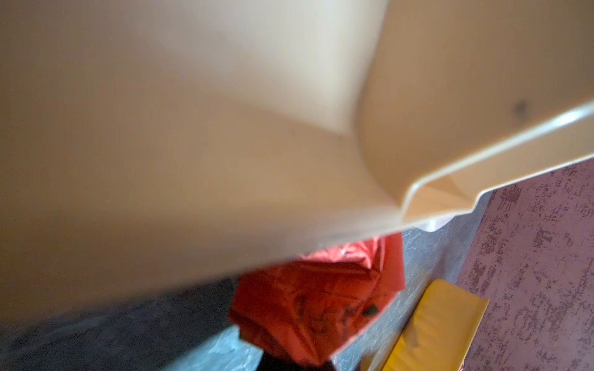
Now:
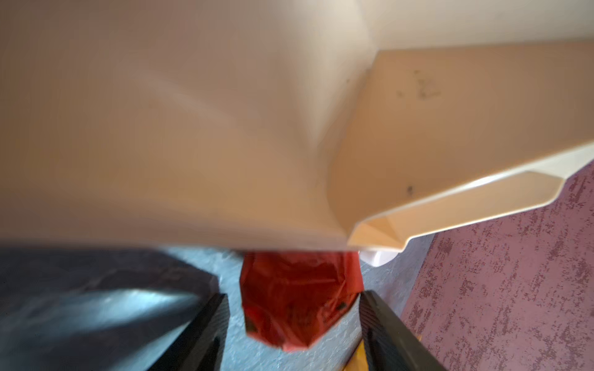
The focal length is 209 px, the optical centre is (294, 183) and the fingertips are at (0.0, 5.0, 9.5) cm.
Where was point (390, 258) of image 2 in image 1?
[450, 219]
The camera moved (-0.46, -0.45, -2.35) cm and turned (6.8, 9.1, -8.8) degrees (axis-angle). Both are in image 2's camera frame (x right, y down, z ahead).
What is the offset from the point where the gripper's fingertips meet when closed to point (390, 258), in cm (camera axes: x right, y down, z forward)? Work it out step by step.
In image 1: (450, 219)
Lens distortion: small
Without the rotation = (450, 219) rotated by (-6.8, -9.1, 8.8) degrees = (399, 260)
Shift in x = 399 − 390 = 9 px, too small to triangulate
Depth ≈ 18.5 cm
Right of the camera ≈ 8.6 cm
Down from the camera ≈ 6.2 cm
From the fingertips = (right, down, depth) − fingertips = (8.6, 6.2, 18.5) − (0.0, 5.0, 9.5) = (8.6, 1.2, 9.0) cm
Would closing now pinch that exact spot? no
